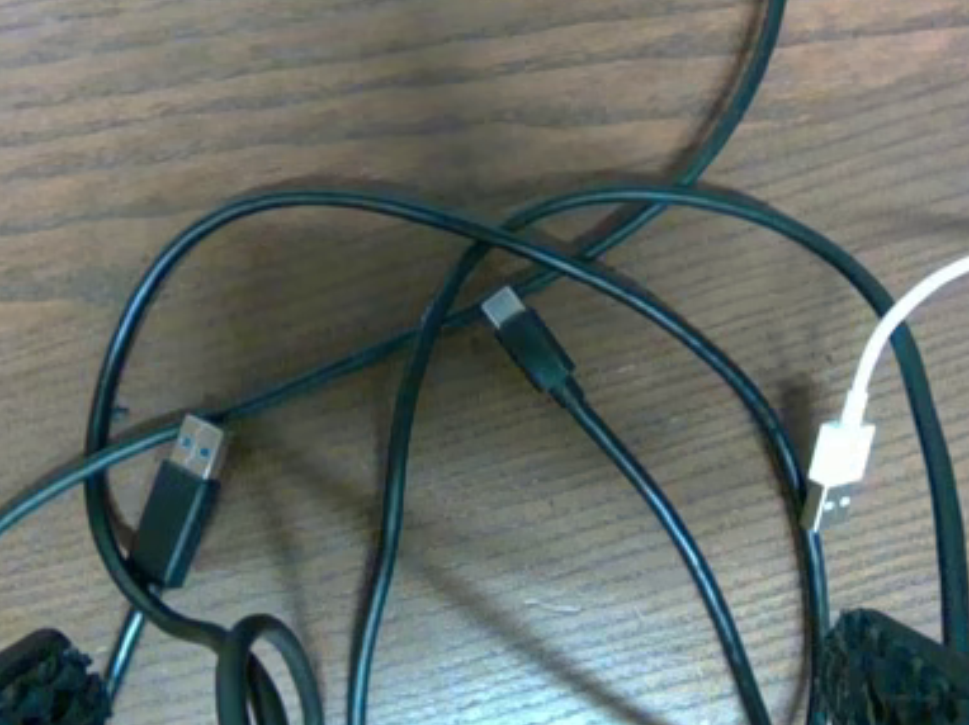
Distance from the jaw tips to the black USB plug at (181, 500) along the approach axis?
3.4 in along the approach axis.
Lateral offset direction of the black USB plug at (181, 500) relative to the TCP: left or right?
Left, I think.
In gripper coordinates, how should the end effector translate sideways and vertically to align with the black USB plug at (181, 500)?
It's 2.4 in left and 1.4 in down.
